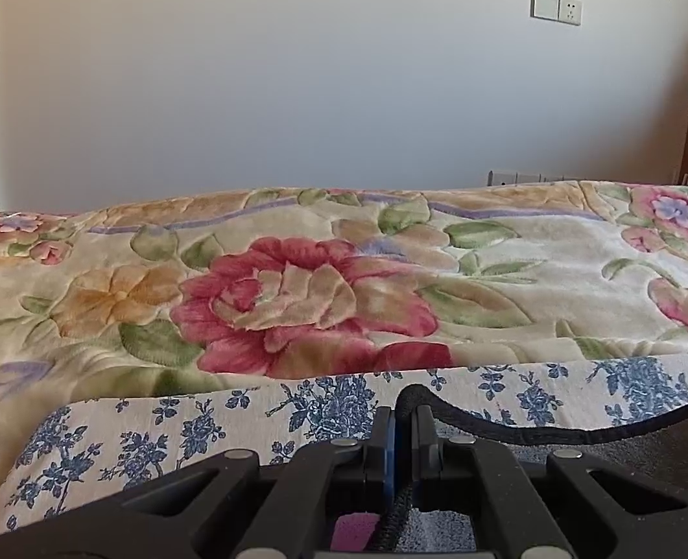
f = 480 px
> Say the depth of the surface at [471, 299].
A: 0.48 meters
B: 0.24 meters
A
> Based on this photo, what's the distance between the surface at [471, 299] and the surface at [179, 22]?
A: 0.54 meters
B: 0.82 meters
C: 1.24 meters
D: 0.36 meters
C
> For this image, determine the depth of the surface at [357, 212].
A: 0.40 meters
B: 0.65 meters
B
